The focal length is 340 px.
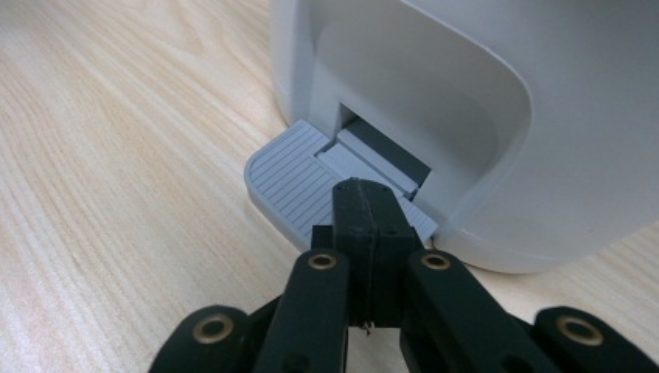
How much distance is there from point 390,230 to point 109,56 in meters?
0.173

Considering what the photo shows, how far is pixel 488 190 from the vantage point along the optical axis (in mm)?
89

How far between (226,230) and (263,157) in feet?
0.097

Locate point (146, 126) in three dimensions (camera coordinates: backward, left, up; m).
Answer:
(-0.144, 0.078, 0.026)

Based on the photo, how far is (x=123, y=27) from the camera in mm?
185

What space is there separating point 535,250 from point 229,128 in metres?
0.127

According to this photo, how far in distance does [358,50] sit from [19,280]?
0.397 feet

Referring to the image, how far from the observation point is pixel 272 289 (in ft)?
0.362

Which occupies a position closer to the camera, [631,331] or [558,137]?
[558,137]

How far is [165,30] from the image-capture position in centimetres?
18.9

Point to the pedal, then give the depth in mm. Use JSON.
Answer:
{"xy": [299, 182], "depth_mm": 122}

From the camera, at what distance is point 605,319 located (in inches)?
4.81

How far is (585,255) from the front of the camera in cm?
10.9

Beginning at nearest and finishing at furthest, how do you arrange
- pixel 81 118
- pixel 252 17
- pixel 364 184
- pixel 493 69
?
pixel 493 69 < pixel 364 184 < pixel 81 118 < pixel 252 17

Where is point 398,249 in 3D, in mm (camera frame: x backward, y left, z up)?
(-71, -15, -13)

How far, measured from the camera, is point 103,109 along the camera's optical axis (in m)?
0.147

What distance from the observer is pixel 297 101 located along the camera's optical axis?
0.131 metres

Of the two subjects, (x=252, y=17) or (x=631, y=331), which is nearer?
(x=631, y=331)
